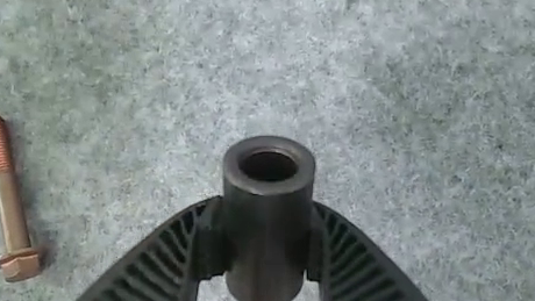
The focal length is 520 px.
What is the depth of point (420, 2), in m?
0.212
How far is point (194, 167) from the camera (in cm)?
22.0
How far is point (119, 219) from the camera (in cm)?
22.3
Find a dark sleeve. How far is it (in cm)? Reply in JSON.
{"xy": [268, 191], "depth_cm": 10.8}
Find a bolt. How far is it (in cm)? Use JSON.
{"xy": [7, 199], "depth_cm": 22.5}
